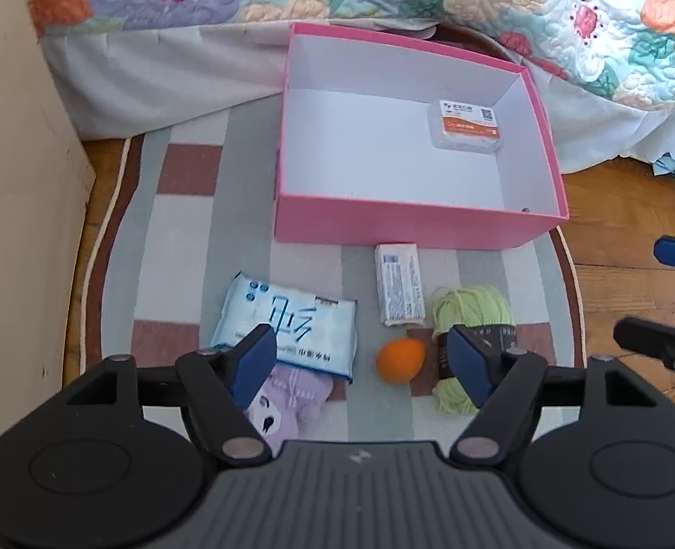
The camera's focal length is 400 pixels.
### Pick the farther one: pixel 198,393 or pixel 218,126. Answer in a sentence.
Between pixel 198,393 and pixel 218,126, the more distant from the lens is pixel 218,126.

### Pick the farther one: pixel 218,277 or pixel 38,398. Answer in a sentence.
Between pixel 218,277 and pixel 38,398, the more distant from the lens is pixel 218,277.

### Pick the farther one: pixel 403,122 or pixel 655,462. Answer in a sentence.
Between pixel 403,122 and pixel 655,462, the more distant from the lens is pixel 403,122.

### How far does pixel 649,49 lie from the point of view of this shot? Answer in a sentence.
Pixel 649,49 has a depth from the camera of 0.316 meters.

